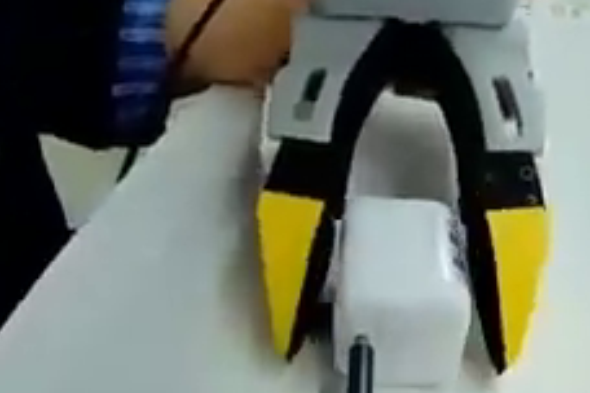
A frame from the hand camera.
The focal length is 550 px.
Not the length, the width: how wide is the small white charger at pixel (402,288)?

3.6 cm

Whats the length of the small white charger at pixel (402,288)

5.7 cm

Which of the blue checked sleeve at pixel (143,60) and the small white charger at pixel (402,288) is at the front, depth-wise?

the small white charger

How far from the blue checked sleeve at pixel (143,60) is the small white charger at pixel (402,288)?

26.8 cm

